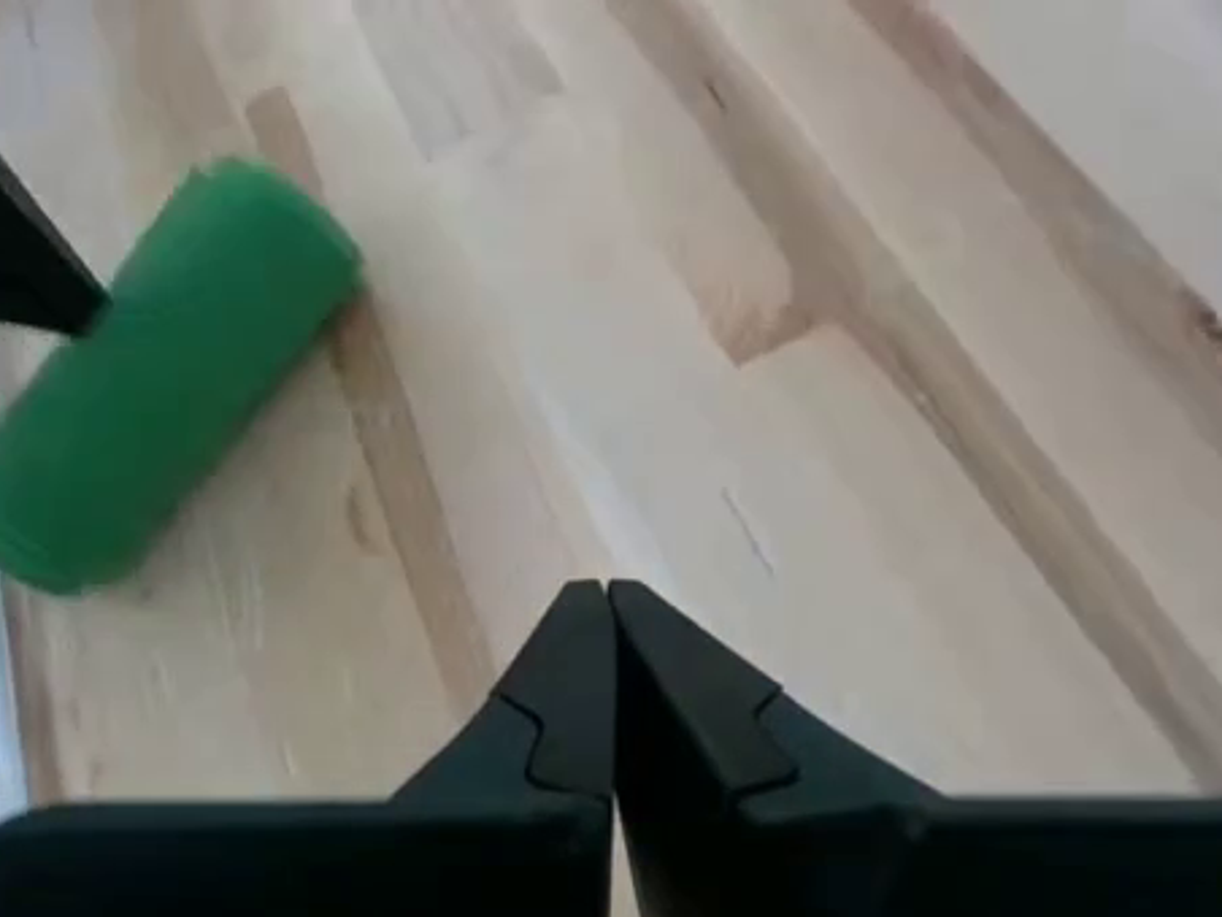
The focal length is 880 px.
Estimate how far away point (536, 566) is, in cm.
19.4
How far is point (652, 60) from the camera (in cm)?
23.8
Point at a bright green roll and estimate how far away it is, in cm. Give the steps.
Location: (71, 485)
Opposite edges: (3, 567), (304, 195)
Size in the image = sqrt((304 - 3)^2 + (567 - 195)^2) = 479 px
True size ≈ 10.7 cm
Depth = focal length * true size / size in the image = 880 * 10.7 / 479 = 19.7 cm
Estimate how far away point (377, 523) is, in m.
0.21
